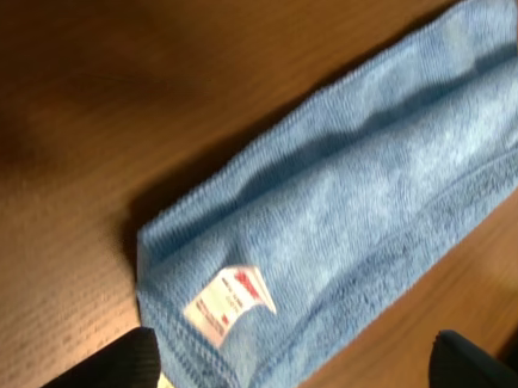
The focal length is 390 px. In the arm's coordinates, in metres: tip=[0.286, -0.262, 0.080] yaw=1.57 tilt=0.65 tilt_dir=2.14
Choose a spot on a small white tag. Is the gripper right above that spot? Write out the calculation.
Small white tag: at (235, 291)
Spot straight below the gripper: (203, 283)
Offset right in the image ≈ 0.014 m
Offset up in the image ≈ -0.006 m
Image right, in the arm's axes = (cos(yaw), sin(yaw)) = (cos(1.57), sin(1.57)) = (0.001, 1.000)
Image up, in the arm's axes = (-sin(yaw), cos(yaw)) = (-1.000, 0.001)
Move = offset right × image right + offset up × image up = 0.014 × (0.001, 1.000) + (-0.006) × (-1.000, 0.001) = (0.006, 0.014) m
Goal = tip + move = (0.286, -0.262) + (0.006, 0.014) = (0.292, -0.248) m
Distance to move = √(0.006² + 0.014²) = 0.015 m
Lined up (within 0.02 m)? 0.015 < 0.02, so yes
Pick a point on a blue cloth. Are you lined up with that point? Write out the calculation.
Blue cloth: at (344, 202)
Spot straight below the gripper: (203, 283)
Offset right in the image ≈ 0.075 m
Offset up in the image ≈ 0.026 m
Image right, in the arm's axes = (cos(yaw), sin(yaw)) = (cos(1.57), sin(1.57)) = (0.001, 1.000)
Image up, in the arm's axes = (-sin(yaw), cos(yaw)) = (-1.000, 0.001)
Move = offset right × image right + offset up × image up = 0.075 × (0.001, 1.000) + 0.026 × (-1.000, 0.001) = (-0.026, 0.075) m
Goal = tip + move = (0.286, -0.262) + (-0.026, 0.075) = (0.260, -0.187) m
Distance to move = √((-0.026)² + 0.075²) = 0.079 m
Lined up (within 0.02 m)? 0.079 ≥ 0.02, so no
